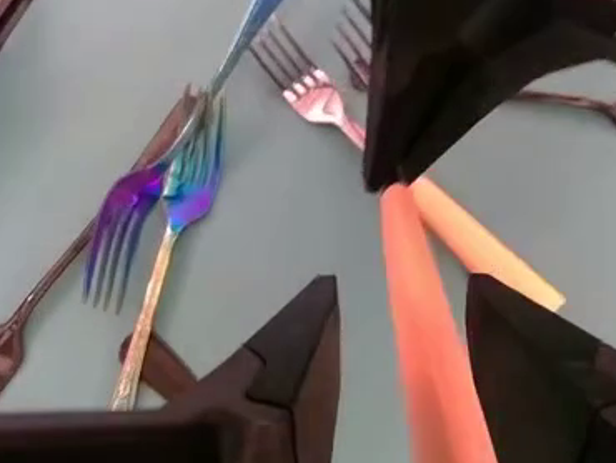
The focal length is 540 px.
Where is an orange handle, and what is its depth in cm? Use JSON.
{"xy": [473, 243], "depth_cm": 24.6}
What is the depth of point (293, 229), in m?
0.26
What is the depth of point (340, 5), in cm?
30.2
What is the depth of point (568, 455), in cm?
6.5
